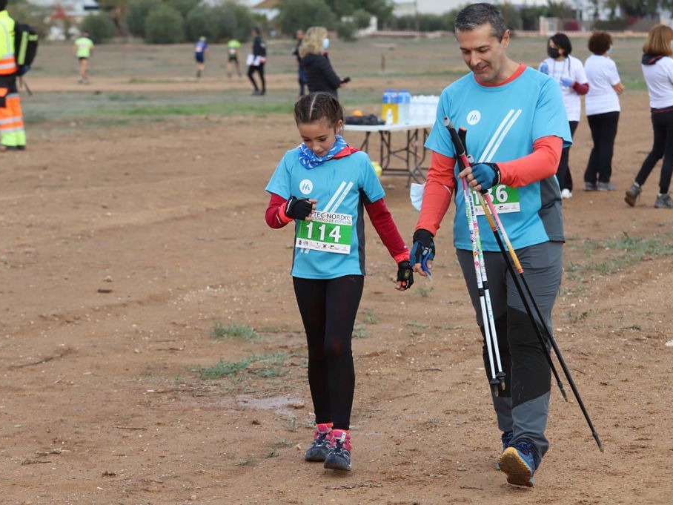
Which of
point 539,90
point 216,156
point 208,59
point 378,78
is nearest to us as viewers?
point 539,90

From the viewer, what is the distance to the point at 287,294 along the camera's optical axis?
30.8 feet

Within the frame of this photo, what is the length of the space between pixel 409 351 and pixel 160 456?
2.37 meters

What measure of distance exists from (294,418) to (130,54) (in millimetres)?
56616

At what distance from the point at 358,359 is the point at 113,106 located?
19.6 metres

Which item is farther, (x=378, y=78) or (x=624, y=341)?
(x=378, y=78)

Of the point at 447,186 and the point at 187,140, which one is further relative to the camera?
the point at 187,140

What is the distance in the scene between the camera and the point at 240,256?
35.5 ft

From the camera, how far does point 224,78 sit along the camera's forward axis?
40.6 metres

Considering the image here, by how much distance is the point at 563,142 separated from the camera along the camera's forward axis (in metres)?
4.72

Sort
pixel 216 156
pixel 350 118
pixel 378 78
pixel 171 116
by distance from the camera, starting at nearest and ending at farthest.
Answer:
1. pixel 350 118
2. pixel 216 156
3. pixel 171 116
4. pixel 378 78

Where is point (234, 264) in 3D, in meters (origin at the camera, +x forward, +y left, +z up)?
(10.50, 0.99, -0.11)

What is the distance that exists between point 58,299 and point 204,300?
125cm

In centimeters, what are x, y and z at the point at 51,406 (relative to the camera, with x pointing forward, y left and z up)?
(659, 173, -93)

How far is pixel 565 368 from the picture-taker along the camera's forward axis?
4.77m

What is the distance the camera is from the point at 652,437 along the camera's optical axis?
5.56 m

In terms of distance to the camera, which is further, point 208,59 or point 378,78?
point 208,59

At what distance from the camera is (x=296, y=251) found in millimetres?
5236

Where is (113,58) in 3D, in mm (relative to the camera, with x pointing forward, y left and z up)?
(56167, 11544, 10027)

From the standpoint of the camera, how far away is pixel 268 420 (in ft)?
20.5

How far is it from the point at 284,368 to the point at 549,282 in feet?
9.55

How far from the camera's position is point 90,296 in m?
9.32

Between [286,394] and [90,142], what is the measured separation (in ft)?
41.2
